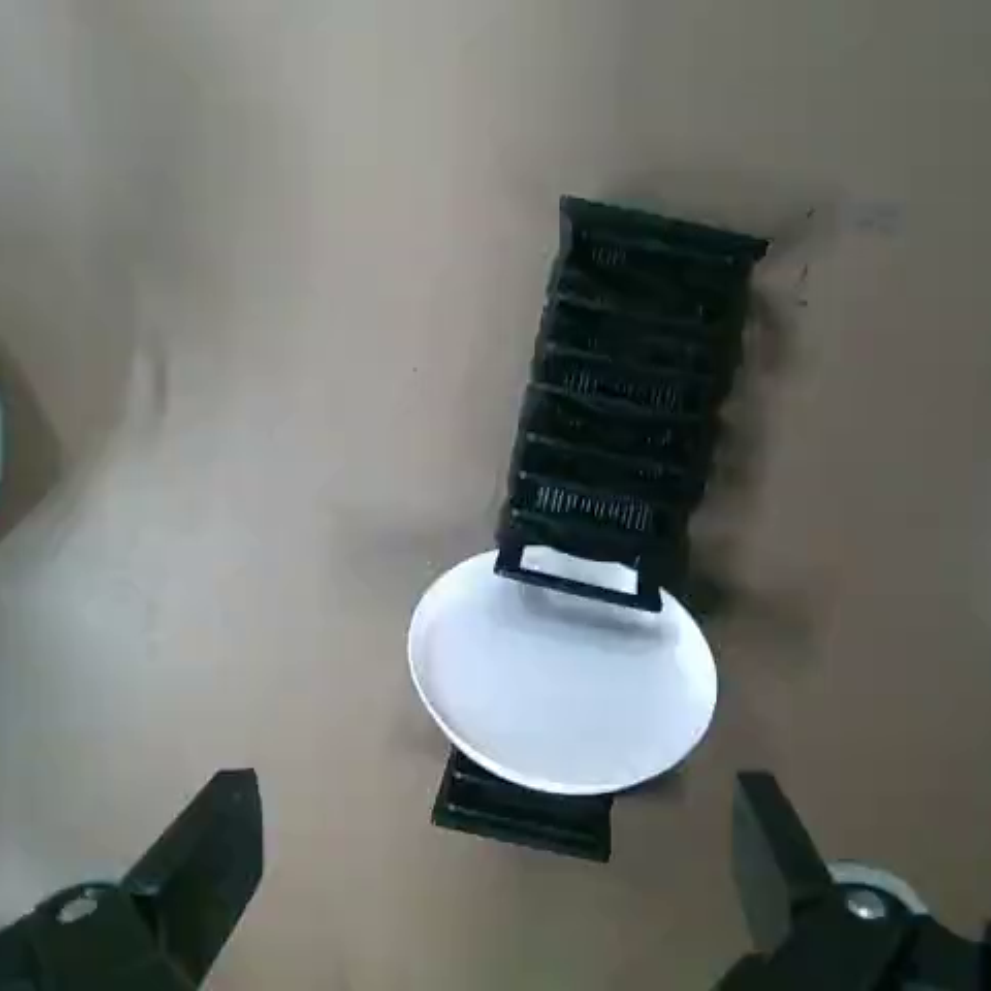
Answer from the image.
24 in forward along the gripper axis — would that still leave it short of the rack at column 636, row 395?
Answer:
No.
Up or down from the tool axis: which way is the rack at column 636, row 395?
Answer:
Up.
